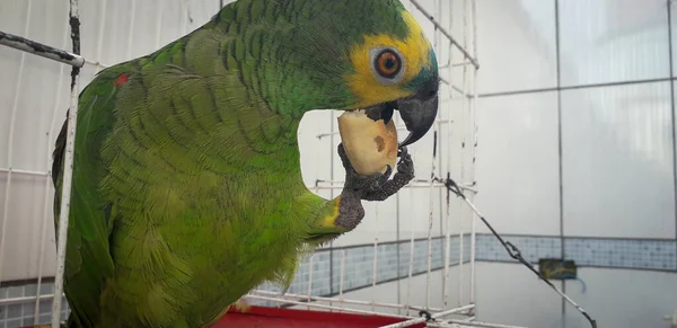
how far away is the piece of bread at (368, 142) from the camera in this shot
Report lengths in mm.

about 324 mm

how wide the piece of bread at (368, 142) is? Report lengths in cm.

about 2.5 cm

